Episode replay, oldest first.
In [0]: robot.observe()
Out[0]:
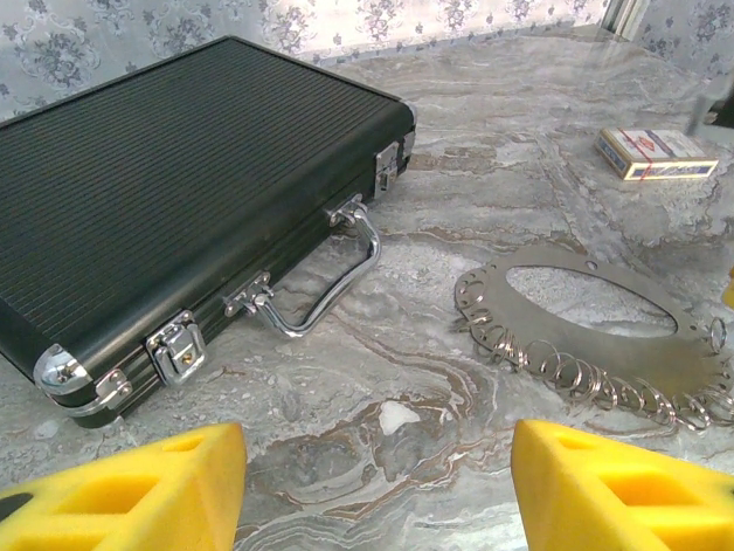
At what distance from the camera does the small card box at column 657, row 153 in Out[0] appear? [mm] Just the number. 408
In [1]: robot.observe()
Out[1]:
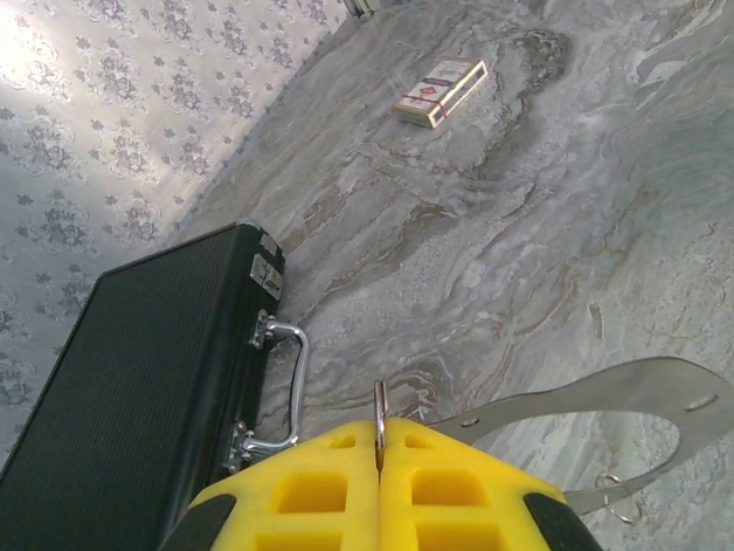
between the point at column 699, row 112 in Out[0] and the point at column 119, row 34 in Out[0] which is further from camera point at column 119, row 34 in Out[0]
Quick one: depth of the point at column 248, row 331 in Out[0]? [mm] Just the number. 279
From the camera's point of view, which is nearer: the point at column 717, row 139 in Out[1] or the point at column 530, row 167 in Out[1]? point at column 717, row 139 in Out[1]
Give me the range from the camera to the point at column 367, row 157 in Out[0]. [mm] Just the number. 315
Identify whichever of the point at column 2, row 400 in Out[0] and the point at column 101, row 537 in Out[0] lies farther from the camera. point at column 2, row 400 in Out[0]
